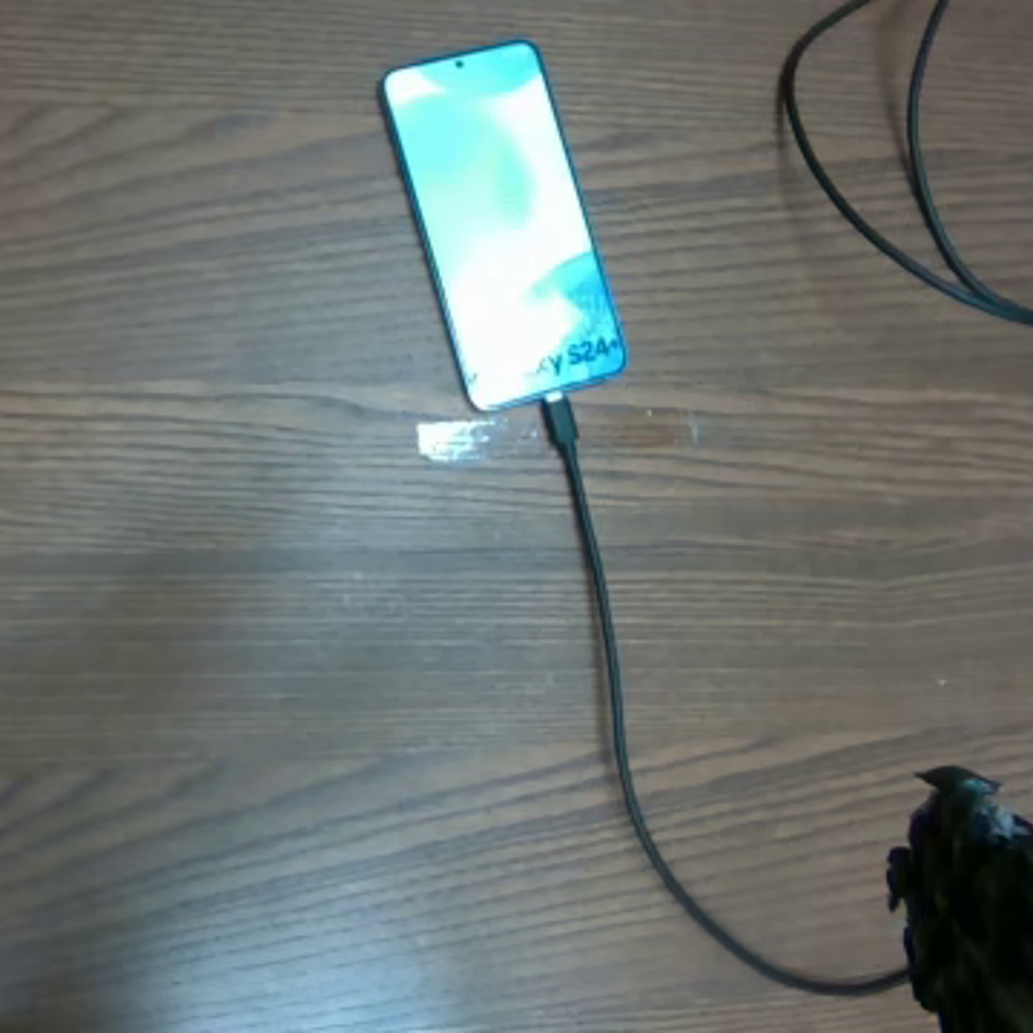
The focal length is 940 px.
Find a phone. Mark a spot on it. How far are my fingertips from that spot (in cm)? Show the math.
Where the fingertips would meet: pixel (391, 847), depth ≈ 9.5 cm
Phone: pixel (477, 139), depth ≈ 41.4 cm
Ahead = object depth - fingertip depth = 41.4 - 9.5 = 31.9 cm
Right of the fingertips ≈ 3.5 cm
Down from the fingertips ≈ -20.2 cm
Distance = √(ahead² + right² + down²) = √(31.9² + 3.5² + (-20.2)²) = 37.9 cm
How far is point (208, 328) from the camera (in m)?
0.40
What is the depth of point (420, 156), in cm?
41.1
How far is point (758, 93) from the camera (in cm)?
44.2
